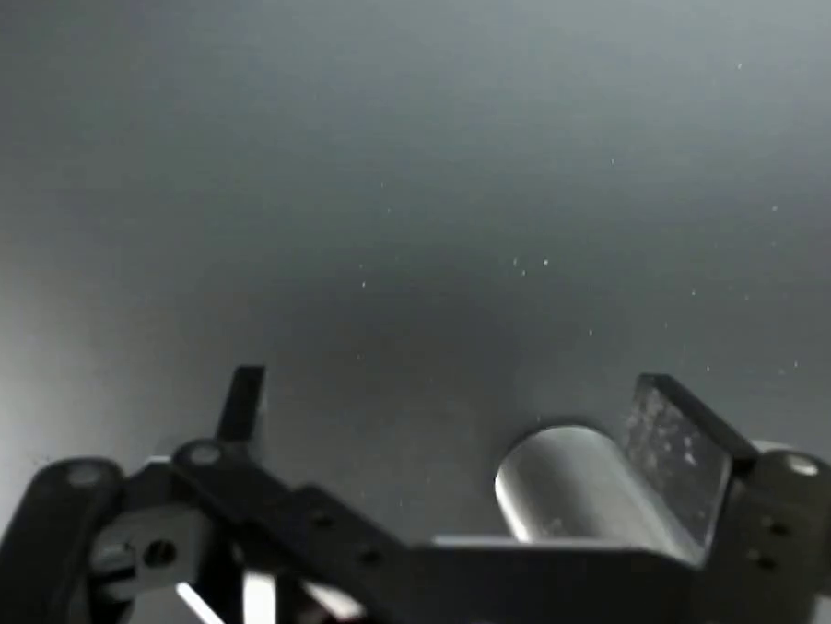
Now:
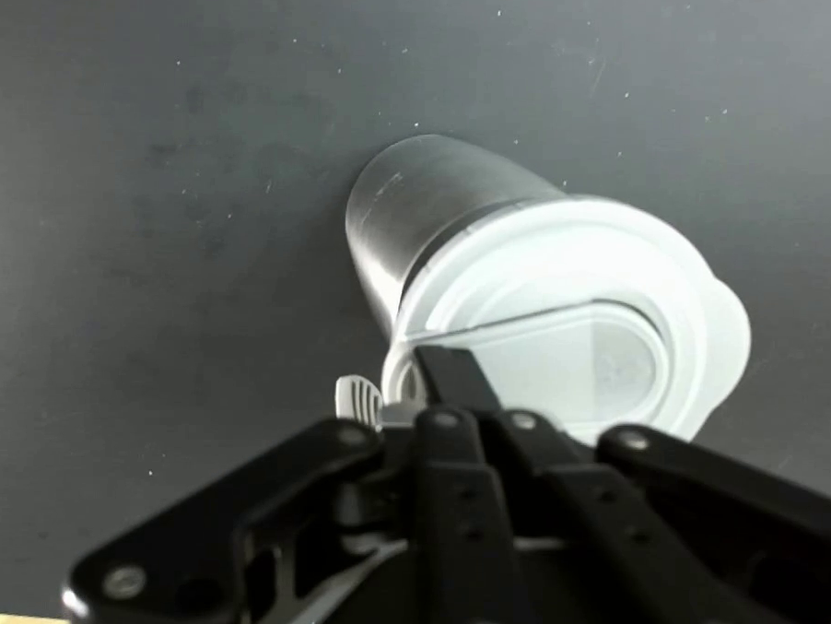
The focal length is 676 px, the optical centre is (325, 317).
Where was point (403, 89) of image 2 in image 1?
[524, 395]
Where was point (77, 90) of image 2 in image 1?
[274, 442]
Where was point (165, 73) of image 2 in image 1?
[337, 419]
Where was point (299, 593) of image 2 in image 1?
on the gripper
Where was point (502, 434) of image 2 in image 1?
on the gripper
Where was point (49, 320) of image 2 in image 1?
hidden
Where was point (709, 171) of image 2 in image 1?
[793, 406]
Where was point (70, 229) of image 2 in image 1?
hidden
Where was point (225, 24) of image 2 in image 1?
[377, 378]
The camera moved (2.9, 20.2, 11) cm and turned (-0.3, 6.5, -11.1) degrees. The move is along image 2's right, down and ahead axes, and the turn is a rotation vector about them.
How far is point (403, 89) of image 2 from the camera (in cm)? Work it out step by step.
In image 1: (524, 395)
Lens distortion: small
Without the rotation = (524, 395) rotated by (0.3, -6.5, 11.1) degrees = (426, 418)
Disparity in y = 418 - 89 = 329 px
Pixels from centre = 418 - 317 = 101 px
Depth = (focal length · move down - pixels from centre · move ahead) / disparity = (676 · 20.2 - 101 · 11) / 329 = (13655.2 - 1111) / 329 = 12544.2 / 329 = 38.1 cm
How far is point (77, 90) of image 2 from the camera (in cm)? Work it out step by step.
In image 1: (274, 442)
Lens distortion: small
Without the rotation = (274, 442) rotated by (0.3, -6.5, 11.1) degrees = (173, 421)
Disparity in y = 421 - 90 = 331 px
Pixels from centre = 421 - 317 = 104 px
Depth = (focal length · move down - pixels from centre · move ahead) / disparity = (676 · 20.2 - 104 · 11) / 331 = (13655.2 - 1144) / 331 = 12511.2 / 331 = 37.8 cm
